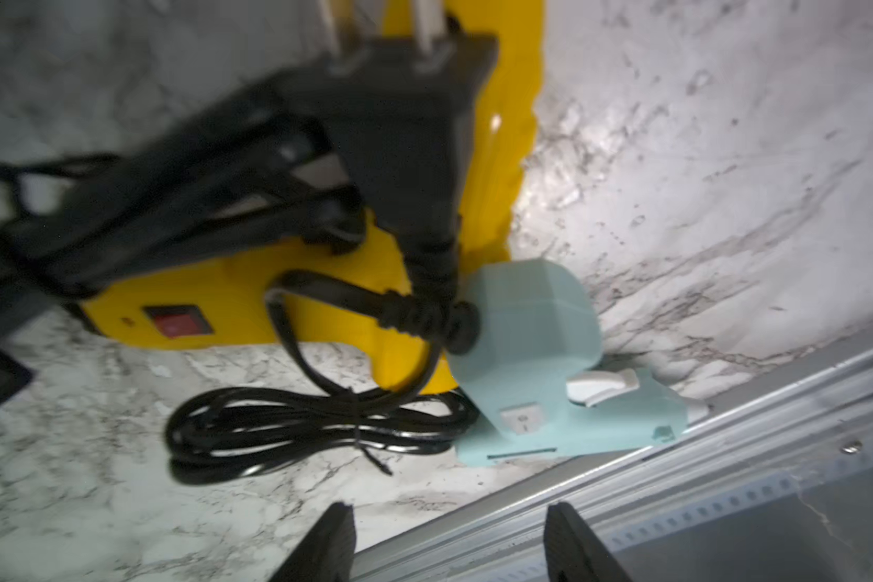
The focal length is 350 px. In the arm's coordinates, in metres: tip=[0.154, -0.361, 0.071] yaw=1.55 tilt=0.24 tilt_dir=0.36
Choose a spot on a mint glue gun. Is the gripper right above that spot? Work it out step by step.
Mint glue gun: at (528, 327)
Spot straight below the gripper: (436, 429)
Offset right in the picture ≈ 0.018 m
Offset up in the picture ≈ 0.054 m
Picture right, in the arm's axes = (cos(yaw), sin(yaw)) = (cos(1.55), sin(1.55)) = (0.021, 1.000)
Picture up, in the arm's axes = (-sin(yaw), cos(yaw)) = (-1.000, 0.021)
Move = offset right * picture right + offset up * picture up = 0.018 * (0.021, 1.000) + 0.054 * (-1.000, 0.021) = (-0.054, 0.019) m
Goal = tip + move = (0.154, -0.361) + (-0.054, 0.019) = (0.100, -0.342) m
Distance to move = sqrt((-0.054)^2 + 0.019^2) = 0.057 m
Lined up (within 0.02 m)? 0.057 >= 0.02, so no
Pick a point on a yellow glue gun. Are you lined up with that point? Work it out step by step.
Yellow glue gun: at (234, 304)
Spot straight below the gripper: (436, 429)
Offset right in the picture ≈ -0.050 m
Offset up in the picture ≈ 0.047 m
Picture right, in the arm's axes = (cos(yaw), sin(yaw)) = (cos(1.55), sin(1.55)) = (0.021, 1.000)
Picture up, in the arm's axes = (-sin(yaw), cos(yaw)) = (-1.000, 0.021)
Move = offset right * picture right + offset up * picture up = -0.050 * (0.021, 1.000) + 0.047 * (-1.000, 0.021) = (-0.048, -0.049) m
Goal = tip + move = (0.154, -0.361) + (-0.048, -0.049) = (0.106, -0.410) m
Distance to move = sqrt((-0.048)^2 + (-0.049)^2) = 0.069 m
Lined up (within 0.02 m)? 0.069 >= 0.02, so no
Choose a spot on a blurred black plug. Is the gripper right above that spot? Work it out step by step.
Blurred black plug: at (407, 125)
Spot straight below the gripper: (436, 429)
Offset right in the picture ≈ -0.004 m
Offset up in the picture ≈ 0.089 m
Picture right, in the arm's axes = (cos(yaw), sin(yaw)) = (cos(1.55), sin(1.55)) = (0.021, 1.000)
Picture up, in the arm's axes = (-sin(yaw), cos(yaw)) = (-1.000, 0.021)
Move = offset right * picture right + offset up * picture up = -0.004 * (0.021, 1.000) + 0.089 * (-1.000, 0.021) = (-0.089, -0.002) m
Goal = tip + move = (0.154, -0.361) + (-0.089, -0.002) = (0.065, -0.363) m
Distance to move = sqrt((-0.089)^2 + (-0.002)^2) = 0.089 m
Lined up (within 0.02 m)? 0.089 >= 0.02, so no
